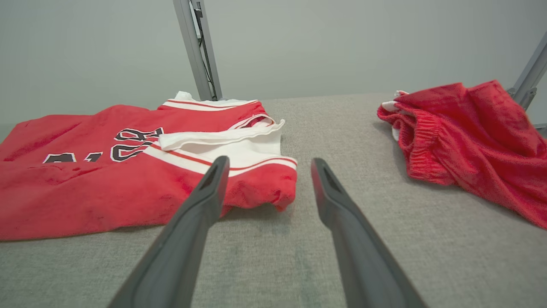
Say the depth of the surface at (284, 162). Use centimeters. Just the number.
15.5

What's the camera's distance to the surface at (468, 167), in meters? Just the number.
0.167

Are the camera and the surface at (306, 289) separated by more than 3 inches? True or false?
true

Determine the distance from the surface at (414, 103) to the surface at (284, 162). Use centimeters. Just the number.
15.4

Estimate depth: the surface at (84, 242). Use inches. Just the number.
6.1

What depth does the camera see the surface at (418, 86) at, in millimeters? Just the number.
634

